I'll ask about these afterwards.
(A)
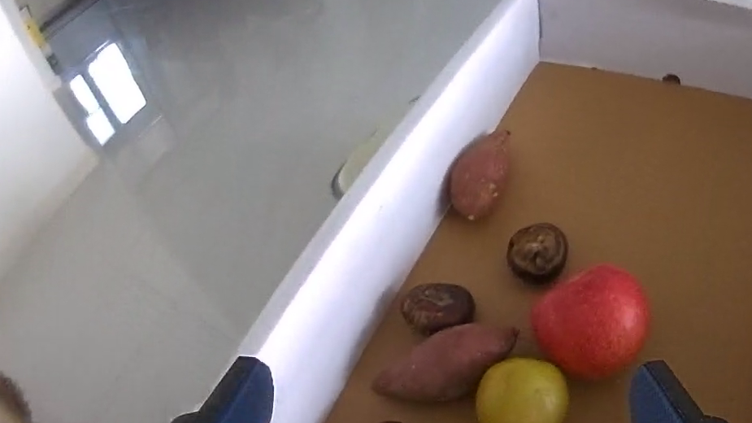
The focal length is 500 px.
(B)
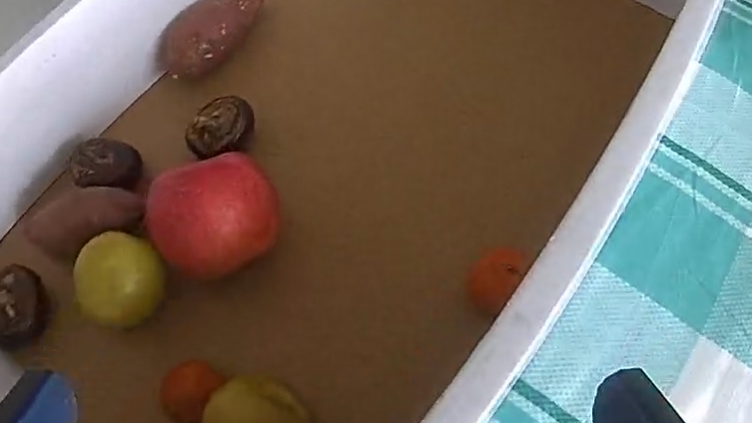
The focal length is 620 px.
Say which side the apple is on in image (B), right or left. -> left
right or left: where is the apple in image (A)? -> right
